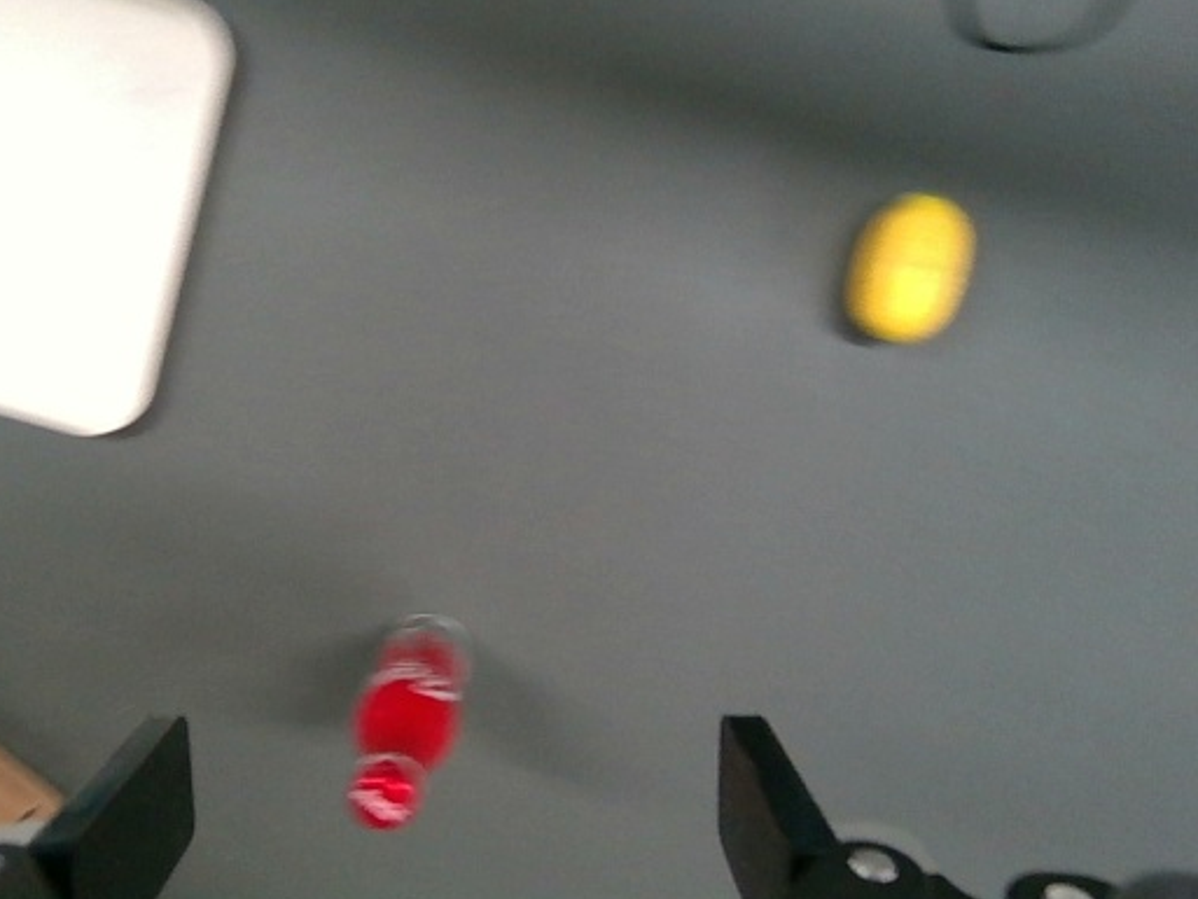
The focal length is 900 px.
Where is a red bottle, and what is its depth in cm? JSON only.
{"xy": [414, 692], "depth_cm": 47.6}
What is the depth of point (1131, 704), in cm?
59.3
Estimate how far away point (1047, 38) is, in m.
0.55
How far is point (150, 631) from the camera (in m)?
0.59
